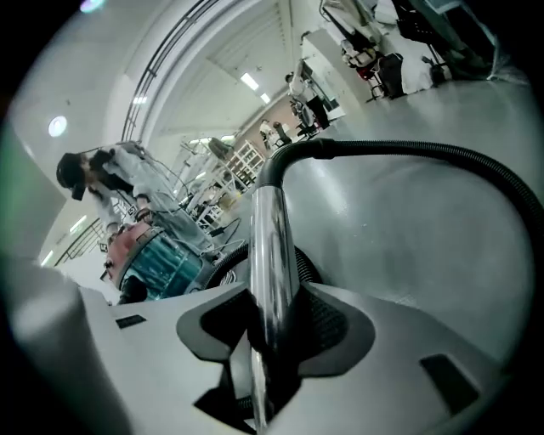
Input: Is point 181,136 farther from the camera than point 183,290? True or false?
Output: true
Input: If I'm looking through this camera, how far away is point 199,262 (m)?
Output: roughly 0.497 metres
Input: What's the depth to point 179,249 (m)?
Output: roughly 0.445 metres
Input: Length of the straight line joining point 200,123 and point 189,281 (m)?
Output: roughly 4.885 metres
